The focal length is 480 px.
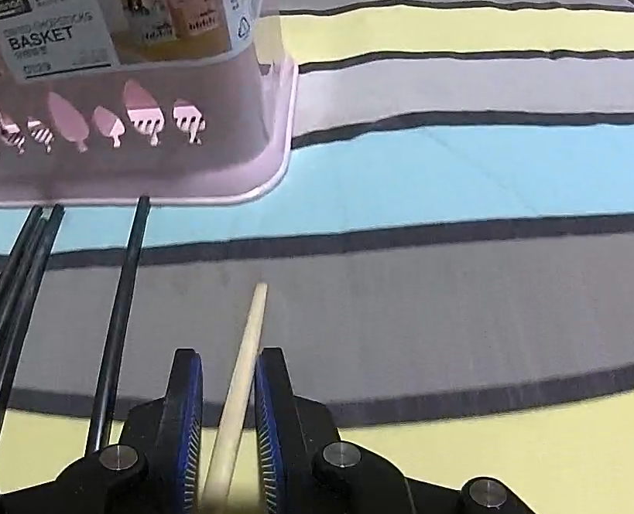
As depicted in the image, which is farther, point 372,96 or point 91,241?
point 372,96

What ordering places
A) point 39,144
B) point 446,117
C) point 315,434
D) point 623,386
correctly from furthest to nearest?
point 446,117 → point 39,144 → point 623,386 → point 315,434

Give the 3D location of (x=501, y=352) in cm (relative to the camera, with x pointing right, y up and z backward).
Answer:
(5.1, -2.6, -12.3)

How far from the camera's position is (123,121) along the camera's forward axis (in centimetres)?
13.6

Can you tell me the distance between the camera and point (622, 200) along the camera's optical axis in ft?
0.479

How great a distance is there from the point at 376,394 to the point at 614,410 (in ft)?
0.231

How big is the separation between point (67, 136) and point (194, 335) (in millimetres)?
81

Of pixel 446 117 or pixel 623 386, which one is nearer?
pixel 623 386

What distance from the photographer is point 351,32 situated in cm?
21.6

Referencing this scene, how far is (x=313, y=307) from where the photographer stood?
0.440ft

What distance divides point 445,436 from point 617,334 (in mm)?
62

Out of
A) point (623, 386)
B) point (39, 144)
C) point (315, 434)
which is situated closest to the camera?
point (315, 434)

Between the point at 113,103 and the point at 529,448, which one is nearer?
the point at 529,448

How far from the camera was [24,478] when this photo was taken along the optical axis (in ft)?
0.346

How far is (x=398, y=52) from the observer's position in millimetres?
202

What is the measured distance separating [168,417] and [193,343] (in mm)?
43

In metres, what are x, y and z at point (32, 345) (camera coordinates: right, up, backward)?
(-0.088, -0.029, -0.129)

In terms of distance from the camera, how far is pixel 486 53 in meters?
0.198

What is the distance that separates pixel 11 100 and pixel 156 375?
0.101 m

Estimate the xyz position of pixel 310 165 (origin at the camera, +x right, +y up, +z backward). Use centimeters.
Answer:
(-0.2, 3.2, -16.5)

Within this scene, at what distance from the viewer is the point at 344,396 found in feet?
0.392

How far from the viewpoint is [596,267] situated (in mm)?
133

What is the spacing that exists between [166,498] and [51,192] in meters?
0.136
